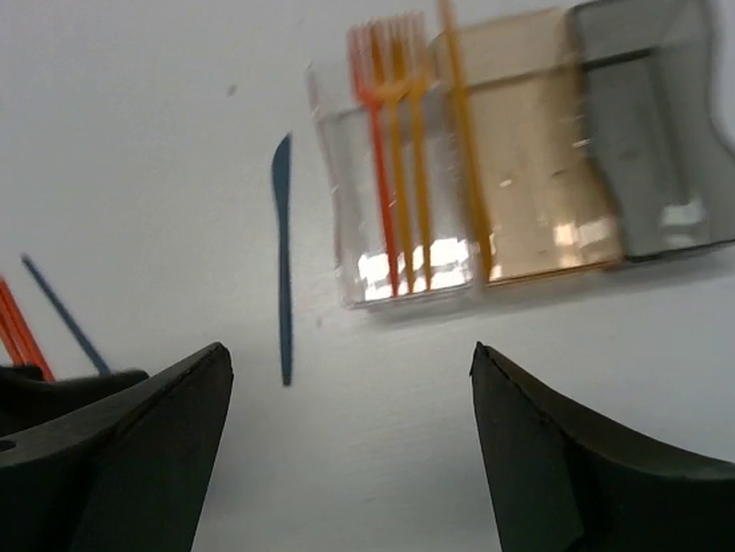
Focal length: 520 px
What's the range from the camera to the spot at pixel (20, 325)? [cm] Roughly is fine. Reply in plain English.
It's roughly 41 cm from the lens.

From where this photo was taken, how far away is the spot at pixel (287, 180)? [cm] Roughly is fine. Reply in plain English.
I'd estimate 40 cm.

What's the depth of the spot at pixel (261, 119) in this frame? [cm] Roughly is fine. Reply in plain English.
41 cm.

The spot at pixel (154, 274): less than 60 cm from camera? Reply YES or NO.
YES

Depth check: is the spot at pixel (67, 218) in front of the spot at pixel (453, 510) from the camera's point of view? Reply YES or NO.
NO

